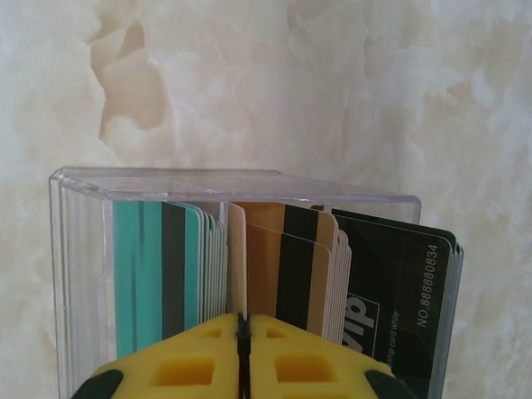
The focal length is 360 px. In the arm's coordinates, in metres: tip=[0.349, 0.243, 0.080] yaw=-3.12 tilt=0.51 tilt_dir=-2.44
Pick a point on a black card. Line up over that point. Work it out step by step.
Black card: pixel (406, 285)
Spot straight below the gripper: (231, 316)
Offset right in the image: about 0.055 m
Offset up in the image: about 0.006 m
Image right, in the arm's axes = (cos(yaw), sin(yaw)) = (cos(-3.12), sin(-3.12)) = (-1.000, -0.022)
Image up, in the arm's axes = (-sin(yaw), cos(yaw)) = (0.022, -1.000)
Move = offset right * image right + offset up * image up = 0.055 * (-1.000, -0.022) + 0.006 * (0.022, -1.000) = (-0.055, -0.007) m
Goal = tip + move = (0.349, 0.243) + (-0.055, -0.007) = (0.294, 0.236) m
Distance to move = sqrt((-0.055)^2 + (-0.007)^2) = 0.055 m
Already lined up (within 0.02 m)? 0.055 >= 0.02, so no
